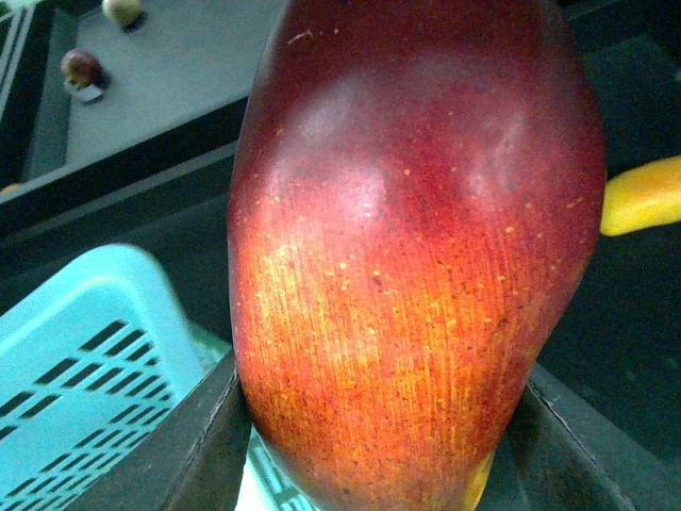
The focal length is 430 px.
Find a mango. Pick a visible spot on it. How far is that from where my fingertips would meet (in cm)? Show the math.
Where the fingertips would meet: pixel (373, 355), depth ≈ 10.0 cm
Mango: pixel (415, 234), depth ≈ 6.2 cm
Forward = object depth - fingertip depth = 6.2 - 10.0 = -3.8 cm
Right of the fingertips ≈ 0.3 cm
Down from the fingertips ≈ -2.6 cm
Total distance = √(forward² + right² + down²) = √((-3.8)² + 0.3² + (-2.6)²) = 4.6 cm
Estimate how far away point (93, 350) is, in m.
0.220
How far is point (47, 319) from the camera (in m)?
0.193
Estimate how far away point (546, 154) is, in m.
0.061
